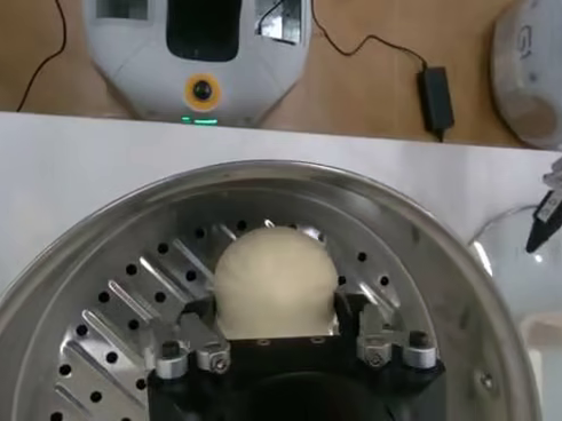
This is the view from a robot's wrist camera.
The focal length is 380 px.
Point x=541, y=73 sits 1.283 metres from the camera.
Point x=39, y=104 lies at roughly 0.998 metres from the camera.
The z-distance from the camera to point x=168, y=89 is 0.874 metres.
